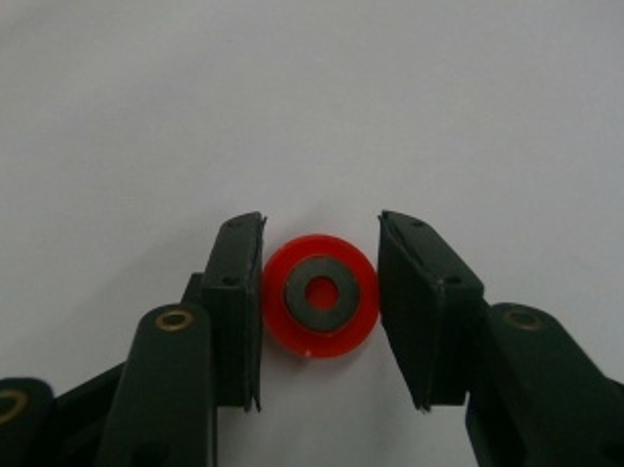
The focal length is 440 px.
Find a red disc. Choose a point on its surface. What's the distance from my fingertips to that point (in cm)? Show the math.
Where the fingertips would meet: pixel (312, 252), depth ≈ 11.4 cm
Red disc: pixel (312, 344), depth ≈ 8.9 cm
Forward = object depth - fingertip depth = 8.9 - 11.4 = -2.5 cm
Right of the fingertips ≈ -0.2 cm
Down from the fingertips ≈ 1.7 cm
Distance = sqrt(forward^2 + right^2 + down^2) = sqrt((-2.5)^2 + (-0.2)^2 + 1.7^2) = 3.0 cm
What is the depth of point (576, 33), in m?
0.173
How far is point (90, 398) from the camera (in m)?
0.065
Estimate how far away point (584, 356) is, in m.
0.061
